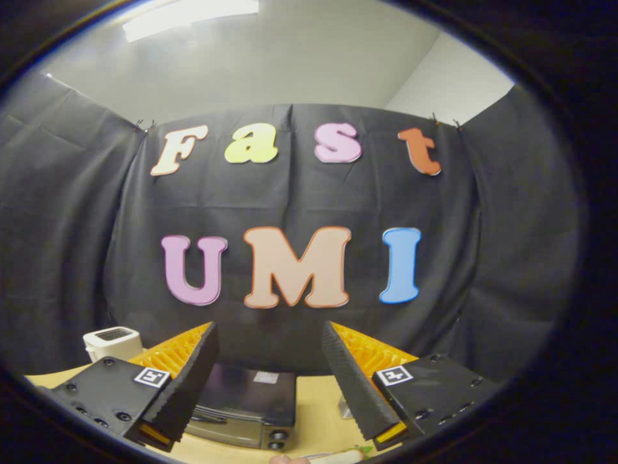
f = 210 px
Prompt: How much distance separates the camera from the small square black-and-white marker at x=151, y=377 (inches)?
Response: approx. 1.8 inches

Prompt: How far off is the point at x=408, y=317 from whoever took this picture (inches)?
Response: approx. 27.3 inches

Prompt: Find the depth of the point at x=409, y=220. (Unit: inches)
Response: approx. 29.1 inches

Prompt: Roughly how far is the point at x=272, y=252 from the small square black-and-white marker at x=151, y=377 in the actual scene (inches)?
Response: approx. 26.4 inches

